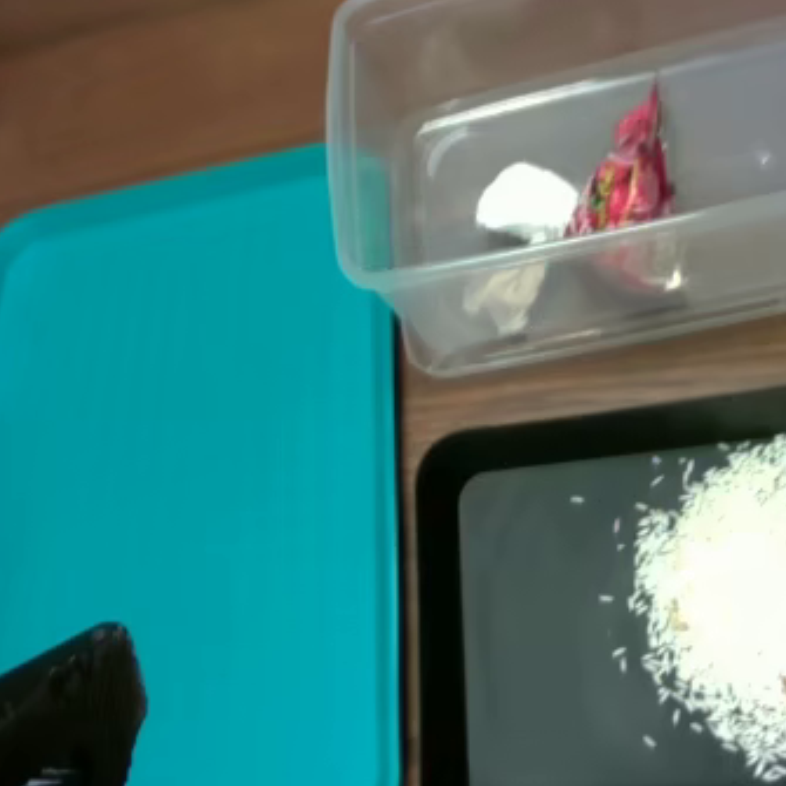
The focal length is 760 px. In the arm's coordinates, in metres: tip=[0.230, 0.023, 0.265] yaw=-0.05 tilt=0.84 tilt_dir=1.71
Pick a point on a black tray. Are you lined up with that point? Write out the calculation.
Black tray: at (550, 693)
Spot straight below the gripper: (624, 696)
Gap right in the picture ≈ -0.034 m
Gap up in the picture ≈ 0.001 m
Picture right, in the arm's axes = (cos(yaw), sin(yaw)) = (cos(-0.05), sin(-0.05)) = (0.999, -0.050)
Picture up, in the arm's axes = (-sin(yaw), cos(yaw)) = (0.050, 0.999)
Move = gap right × picture right + gap up × picture up = -0.034 × (0.999, -0.050) + 0.001 × (0.050, 0.999) = (-0.034, 0.003) m
New position = tip + move = (0.230, 0.023) + (-0.034, 0.003) = (0.196, 0.026) m
Distance to move = √((-0.034)² + 0.003²) = 0.034 m
Lined up (within 0.02 m)? 0.034 ≥ 0.02, so no
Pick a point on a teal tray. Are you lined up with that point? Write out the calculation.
Teal tray: at (160, 493)
Spot straight below the gripper: (624, 696)
Gap right in the picture ≈ -0.258 m
Gap up in the picture ≈ 0.105 m
Picture right, in the arm's axes = (cos(yaw), sin(yaw)) = (cos(-0.05), sin(-0.05)) = (0.999, -0.050)
Picture up, in the arm's axes = (-sin(yaw), cos(yaw)) = (0.050, 0.999)
Move = gap right × picture right + gap up × picture up = -0.258 × (0.999, -0.050) + 0.105 × (0.050, 0.999) = (-0.252, 0.118) m
New position = tip + move = (0.230, 0.023) + (-0.252, 0.118) = (-0.022, 0.141) m
Distance to move = √((-0.252)² + 0.118²) = 0.278 m
Lined up (within 0.02 m)? 0.278 ≥ 0.02, so no
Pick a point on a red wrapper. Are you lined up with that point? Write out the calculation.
Red wrapper: at (629, 191)
Spot straight below the gripper: (624, 696)
Gap right in the picture ≈ 0.018 m
Gap up in the picture ≈ 0.246 m
Picture right, in the arm's axes = (cos(yaw), sin(yaw)) = (cos(-0.05), sin(-0.05)) = (0.999, -0.050)
Picture up, in the arm's axes = (-sin(yaw), cos(yaw)) = (0.050, 0.999)
Move = gap right × picture right + gap up × picture up = 0.018 × (0.999, -0.050) + 0.246 × (0.050, 0.999) = (0.030, 0.245) m
New position = tip + move = (0.230, 0.023) + (0.030, 0.245) = (0.260, 0.268) m
Distance to move = √(0.030² + 0.245²) = 0.247 m
Lined up (within 0.02 m)? 0.247 ≥ 0.02, so no
